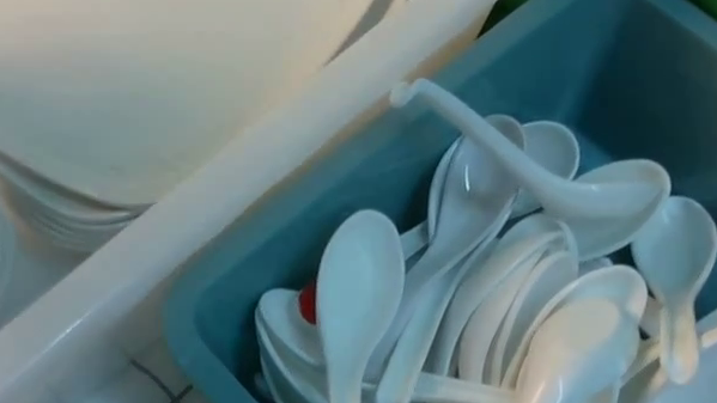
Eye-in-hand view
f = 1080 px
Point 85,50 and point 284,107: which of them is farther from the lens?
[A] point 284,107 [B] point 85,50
[B]
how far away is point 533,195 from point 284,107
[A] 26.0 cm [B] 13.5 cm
[B]
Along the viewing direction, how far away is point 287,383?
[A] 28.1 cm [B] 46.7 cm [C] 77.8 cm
[B]
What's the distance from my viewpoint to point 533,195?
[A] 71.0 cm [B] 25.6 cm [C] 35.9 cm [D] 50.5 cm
[D]
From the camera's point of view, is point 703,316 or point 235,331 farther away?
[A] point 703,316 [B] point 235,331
[A]
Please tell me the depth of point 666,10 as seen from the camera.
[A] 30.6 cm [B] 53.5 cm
[B]
